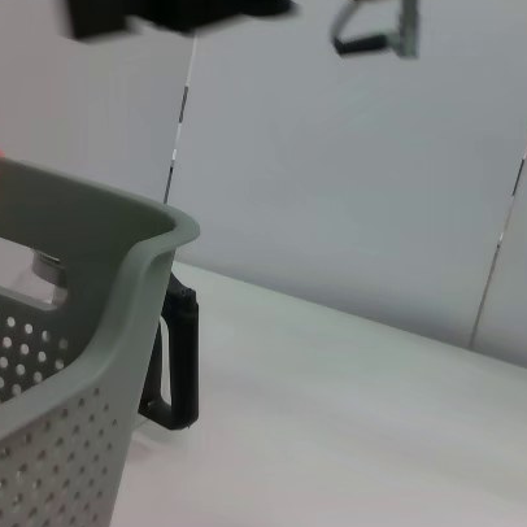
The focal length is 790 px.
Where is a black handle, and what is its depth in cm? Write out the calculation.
Position in the image: (179, 312)
Edges: (165, 426), (195, 296)
Apparent size = sqrt((195 - 165)^2 + (426 - 296)^2) = 133 px
True size ≈ 8.7 cm
Depth = focal length * true size / apparent size = 790 * 8.7 / 133 = 51.7 cm
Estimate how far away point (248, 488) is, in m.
0.495
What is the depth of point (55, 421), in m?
0.249
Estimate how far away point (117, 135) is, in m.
0.793
